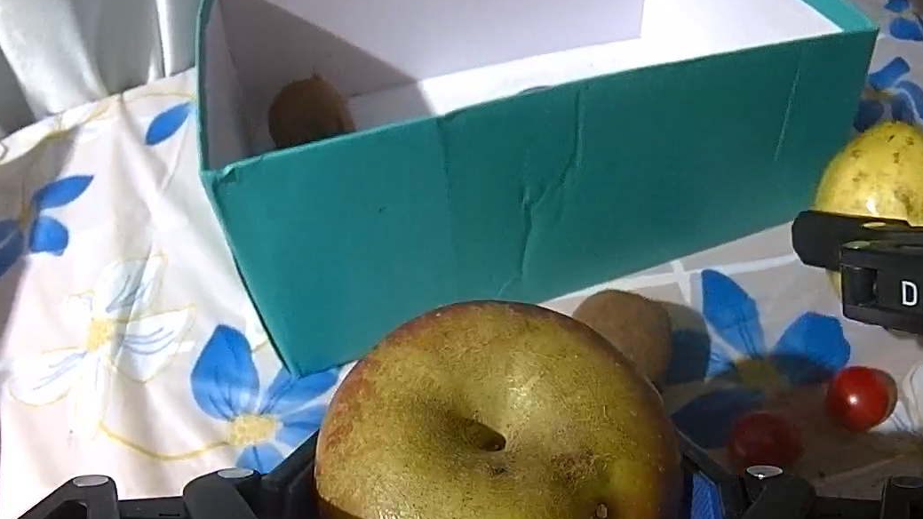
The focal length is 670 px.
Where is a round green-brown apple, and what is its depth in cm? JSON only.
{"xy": [497, 459], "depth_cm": 10.2}
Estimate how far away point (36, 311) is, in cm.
29.9
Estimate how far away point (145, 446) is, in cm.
24.5
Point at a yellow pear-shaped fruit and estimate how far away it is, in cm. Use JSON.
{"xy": [892, 171], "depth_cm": 18.9}
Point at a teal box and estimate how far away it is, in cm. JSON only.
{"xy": [581, 94], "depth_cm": 21.5}
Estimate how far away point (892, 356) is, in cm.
25.8
